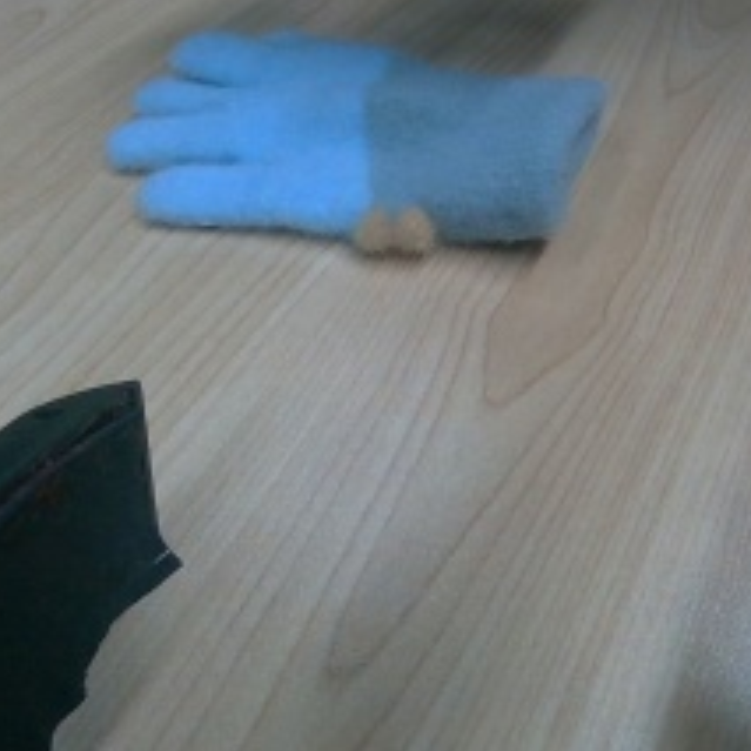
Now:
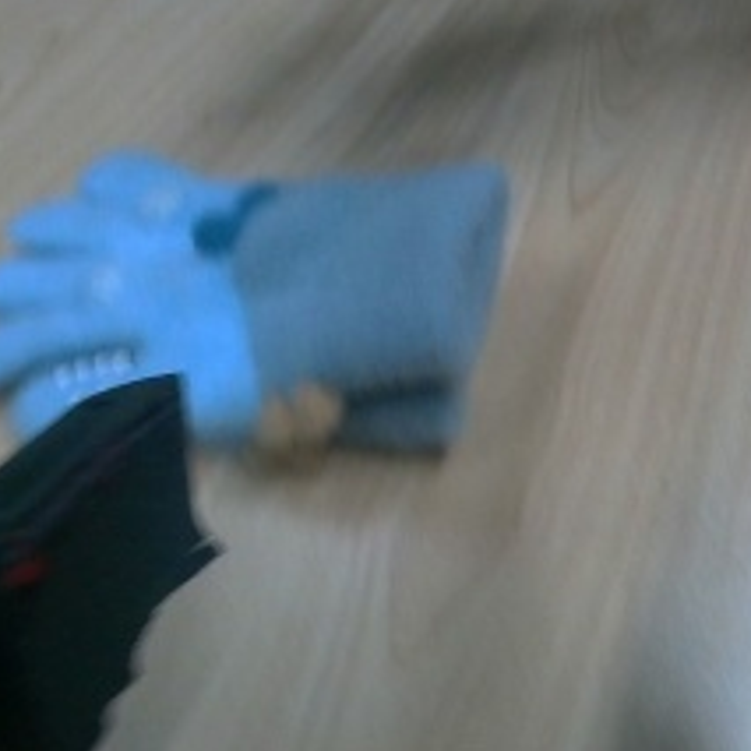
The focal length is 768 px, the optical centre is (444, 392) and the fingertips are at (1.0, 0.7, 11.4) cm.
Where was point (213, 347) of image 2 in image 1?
[332, 175]
